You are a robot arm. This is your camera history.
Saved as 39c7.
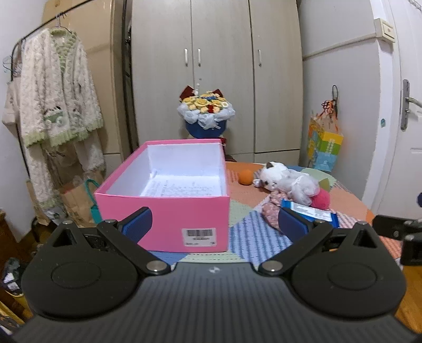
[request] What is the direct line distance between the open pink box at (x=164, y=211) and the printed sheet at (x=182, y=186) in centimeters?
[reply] Approximately 24.3 cm
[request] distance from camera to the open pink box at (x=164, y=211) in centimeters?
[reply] Approximately 25.9 cm
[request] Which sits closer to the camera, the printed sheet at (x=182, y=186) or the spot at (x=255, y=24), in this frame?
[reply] The printed sheet at (x=182, y=186)
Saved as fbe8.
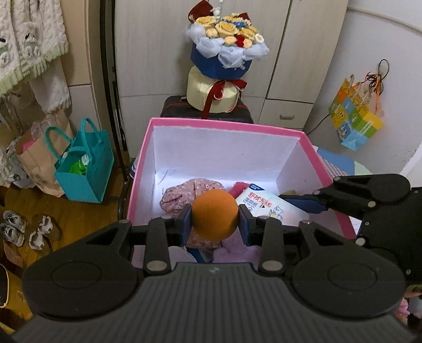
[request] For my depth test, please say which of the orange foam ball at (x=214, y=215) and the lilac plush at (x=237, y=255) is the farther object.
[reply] The lilac plush
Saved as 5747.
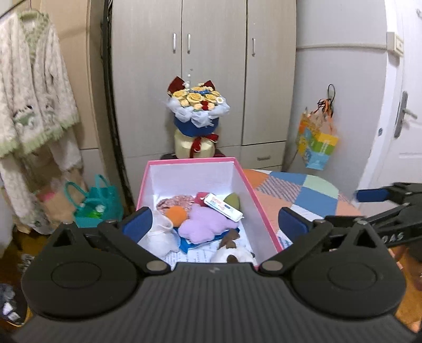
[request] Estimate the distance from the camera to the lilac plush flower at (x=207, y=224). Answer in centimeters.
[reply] Approximately 34.2 cm
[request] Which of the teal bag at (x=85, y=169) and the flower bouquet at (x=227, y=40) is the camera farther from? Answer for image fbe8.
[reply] The teal bag
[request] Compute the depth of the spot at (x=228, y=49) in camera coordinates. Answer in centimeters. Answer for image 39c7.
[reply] Approximately 98.9 cm
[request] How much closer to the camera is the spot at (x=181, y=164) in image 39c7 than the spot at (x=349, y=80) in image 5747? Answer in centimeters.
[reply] 15.0 cm
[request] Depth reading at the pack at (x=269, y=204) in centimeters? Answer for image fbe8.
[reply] Approximately 18.7 cm
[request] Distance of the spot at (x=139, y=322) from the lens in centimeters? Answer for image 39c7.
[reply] Approximately 3.5 cm
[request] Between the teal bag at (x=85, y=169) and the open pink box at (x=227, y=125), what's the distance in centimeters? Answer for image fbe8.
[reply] Approximately 71.2 cm
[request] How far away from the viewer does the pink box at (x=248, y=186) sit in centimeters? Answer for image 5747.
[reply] Approximately 37.3 cm
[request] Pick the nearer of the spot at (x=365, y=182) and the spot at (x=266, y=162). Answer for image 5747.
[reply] The spot at (x=365, y=182)
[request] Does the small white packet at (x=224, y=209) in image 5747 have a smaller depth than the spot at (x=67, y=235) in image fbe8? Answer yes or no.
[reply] Yes
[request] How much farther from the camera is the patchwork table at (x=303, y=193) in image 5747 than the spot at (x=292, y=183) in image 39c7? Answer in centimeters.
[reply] 15.0 cm
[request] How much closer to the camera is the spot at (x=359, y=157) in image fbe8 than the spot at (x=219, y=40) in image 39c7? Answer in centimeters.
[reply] 25.2 cm
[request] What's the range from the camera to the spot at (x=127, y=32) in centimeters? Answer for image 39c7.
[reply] Approximately 105.3 cm
